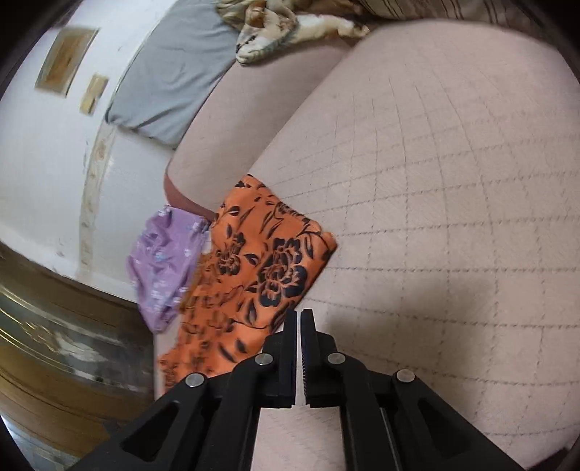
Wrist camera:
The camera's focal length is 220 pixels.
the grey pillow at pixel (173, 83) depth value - 466 millimeters.
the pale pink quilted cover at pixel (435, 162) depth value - 164 millimeters.
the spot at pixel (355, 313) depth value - 184 millimeters.
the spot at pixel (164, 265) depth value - 593 millimeters.
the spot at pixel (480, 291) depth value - 110 millimeters.
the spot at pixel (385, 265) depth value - 178 millimeters.
